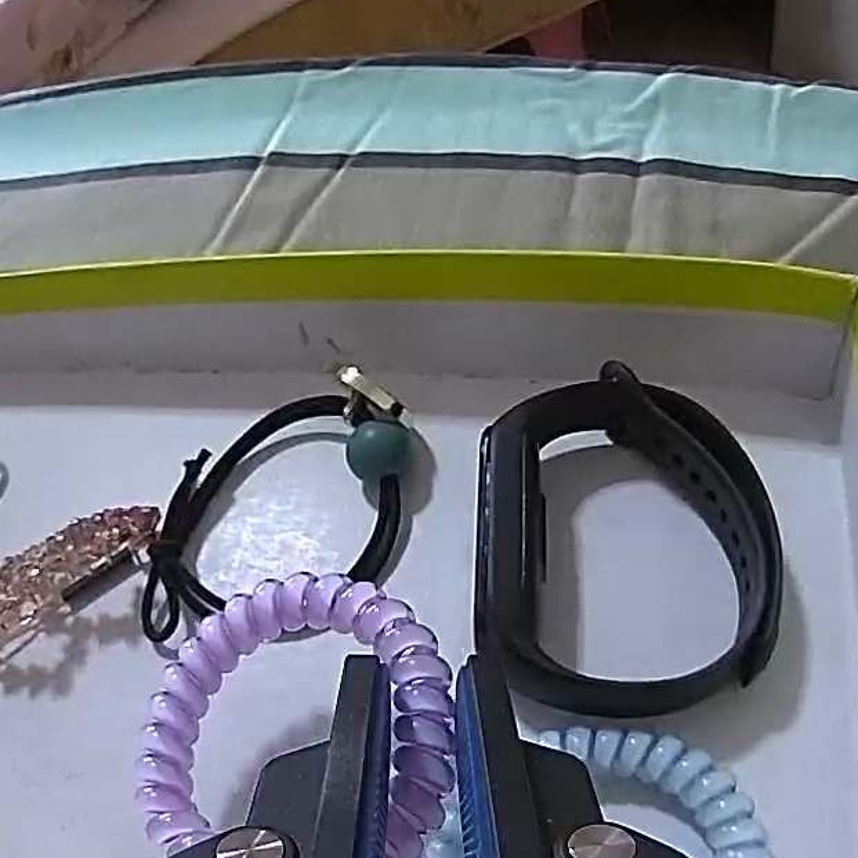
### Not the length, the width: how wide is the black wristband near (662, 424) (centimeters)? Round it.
5 centimeters

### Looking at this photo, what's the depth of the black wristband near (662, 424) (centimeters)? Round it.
15 centimeters

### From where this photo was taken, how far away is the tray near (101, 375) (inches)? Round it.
8 inches

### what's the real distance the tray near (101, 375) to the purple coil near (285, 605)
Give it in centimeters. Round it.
10 centimeters

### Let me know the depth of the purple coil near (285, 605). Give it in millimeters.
135 millimeters

